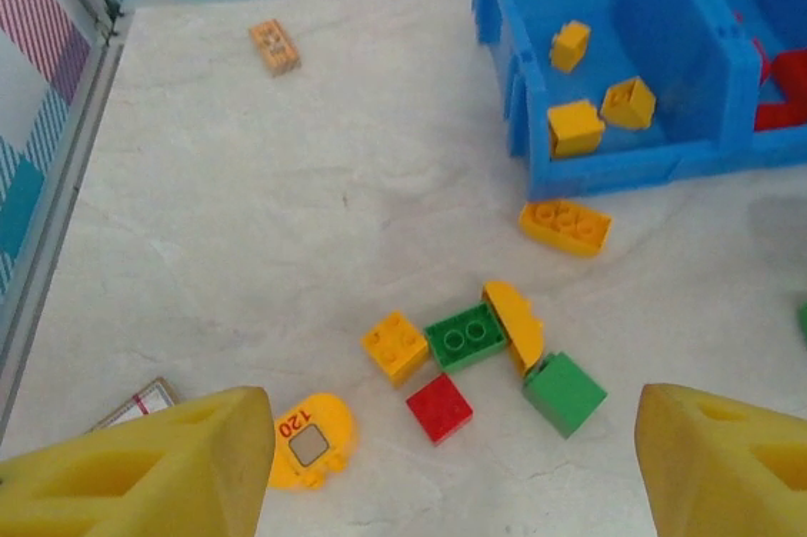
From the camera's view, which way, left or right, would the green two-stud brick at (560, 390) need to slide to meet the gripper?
left

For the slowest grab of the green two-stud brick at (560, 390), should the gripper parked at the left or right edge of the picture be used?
left

